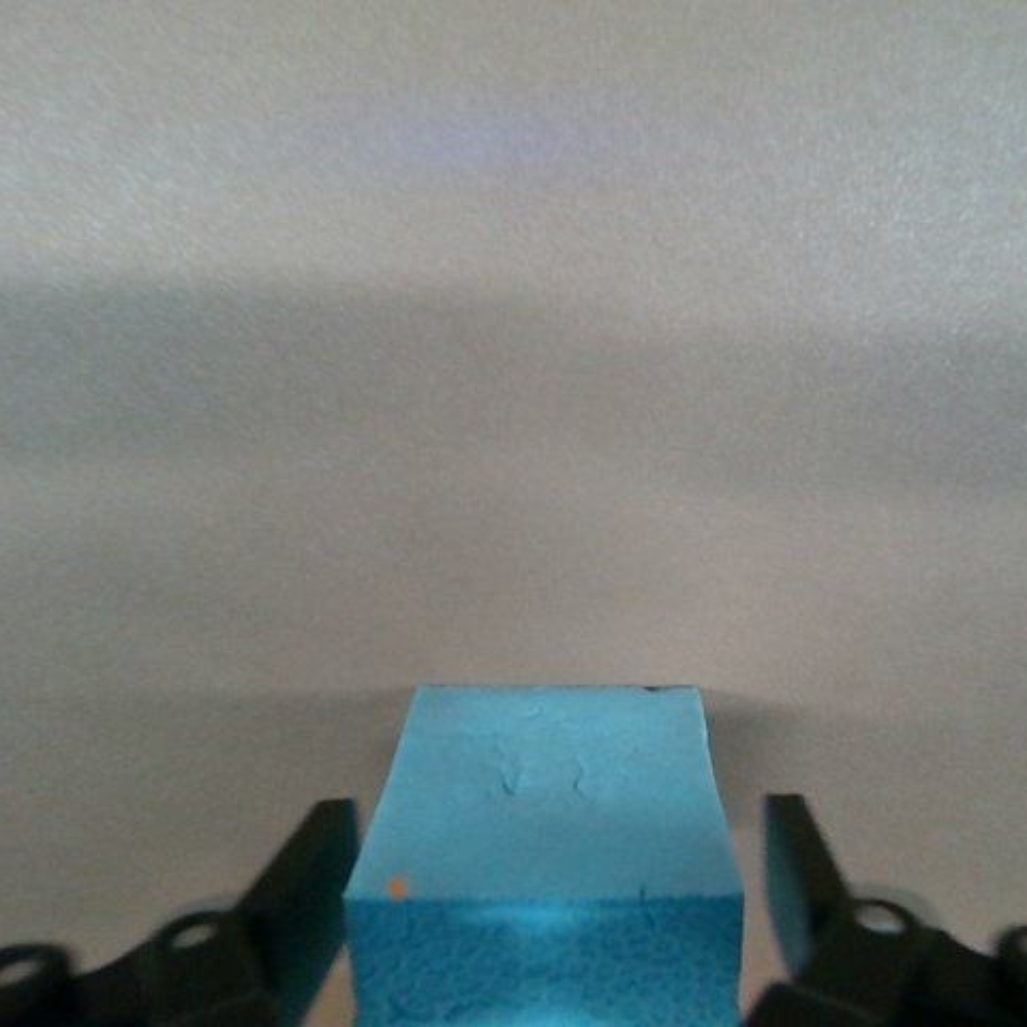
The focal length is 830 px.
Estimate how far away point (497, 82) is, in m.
0.142
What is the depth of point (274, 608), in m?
0.165
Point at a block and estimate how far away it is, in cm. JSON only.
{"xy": [544, 876], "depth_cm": 11.8}
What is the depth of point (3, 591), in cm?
16.3
